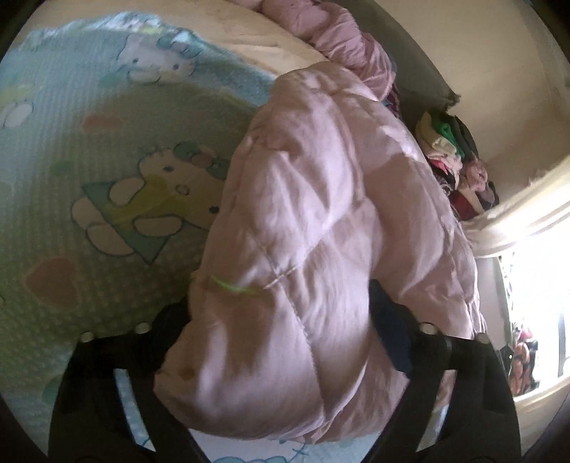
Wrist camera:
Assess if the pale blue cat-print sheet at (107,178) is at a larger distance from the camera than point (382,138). no
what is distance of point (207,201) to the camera roughly 13.7 cm
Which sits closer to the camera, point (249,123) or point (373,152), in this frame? point (373,152)
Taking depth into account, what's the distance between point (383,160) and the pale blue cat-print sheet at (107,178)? roughly 17.1 cm
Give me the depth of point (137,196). roughly 10.8 cm
